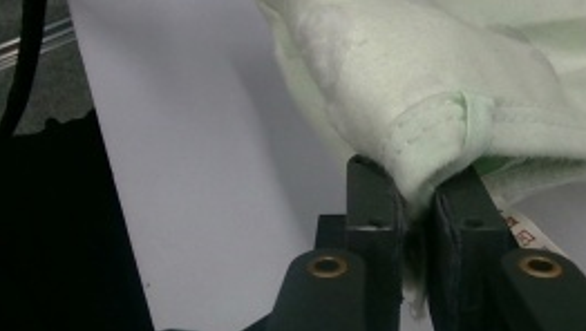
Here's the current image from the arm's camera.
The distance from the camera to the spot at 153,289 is 17.0 cm.
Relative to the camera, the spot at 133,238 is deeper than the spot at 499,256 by 11.1 cm.
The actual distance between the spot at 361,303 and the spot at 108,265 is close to 25.9 cm.
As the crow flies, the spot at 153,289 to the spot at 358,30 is 11.4 cm.
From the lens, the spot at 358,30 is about 10.1 cm away.
